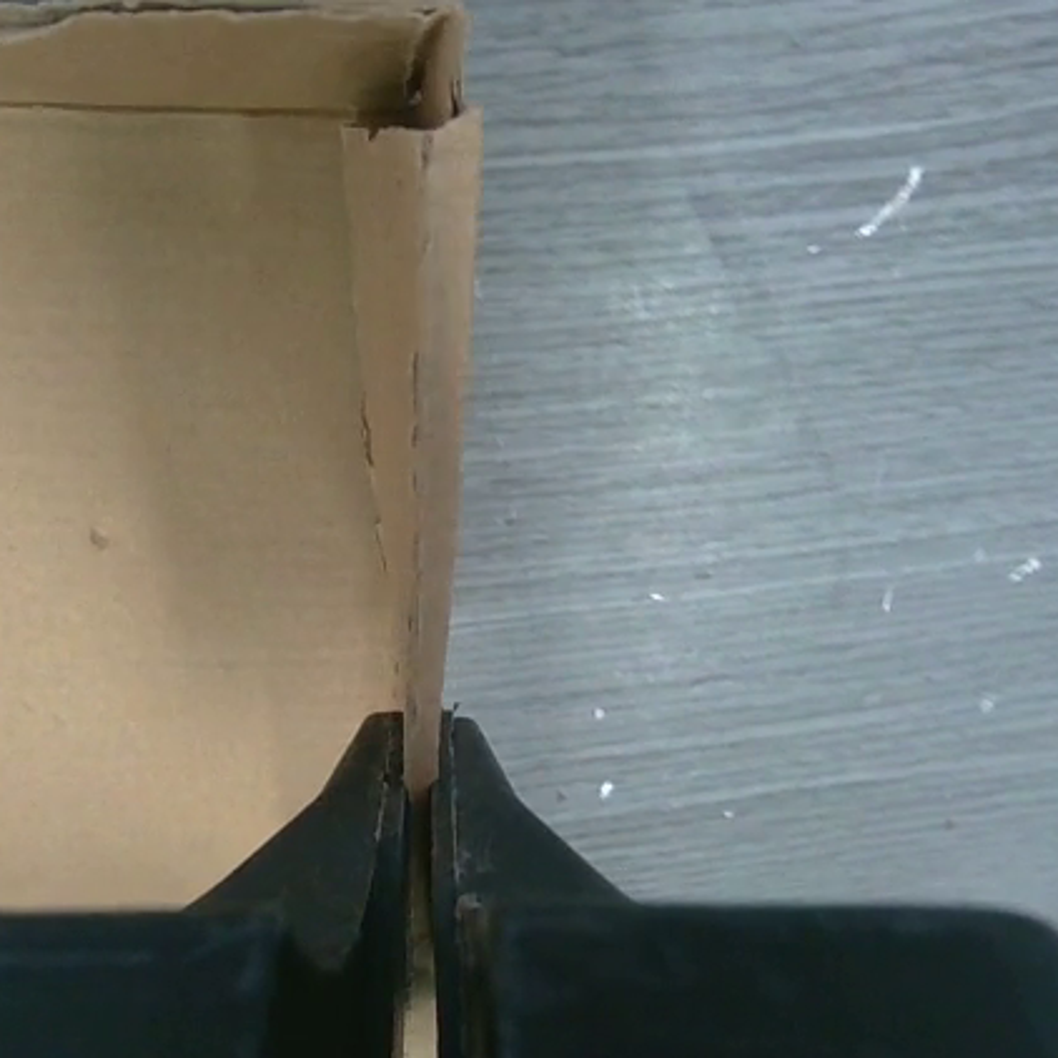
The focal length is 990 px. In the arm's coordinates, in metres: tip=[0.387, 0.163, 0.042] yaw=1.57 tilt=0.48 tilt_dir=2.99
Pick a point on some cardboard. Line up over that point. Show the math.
Cardboard: pixel (56, 319)
Spot straight below the gripper: (408, 668)
Error right in the image: about -0.051 m
Error up in the image: about 0.059 m
Image right, in the arm's axes = (cos(yaw), sin(yaw)) = (cos(1.57), sin(1.57)) = (0.001, 1.000)
Image up, in the arm's axes = (-sin(yaw), cos(yaw)) = (-1.000, 0.001)
Move = error right * image right + error up * image up = -0.051 * (0.001, 1.000) + 0.059 * (-1.000, 0.001) = (-0.059, -0.051) m
Target = tip + move = (0.387, 0.163) + (-0.059, -0.051) = (0.328, 0.112) m
Distance to move = sqrt((-0.059)^2 + (-0.051)^2) = 0.078 m
Already lined up (within 0.02 m)? 0.078 >= 0.02, so no
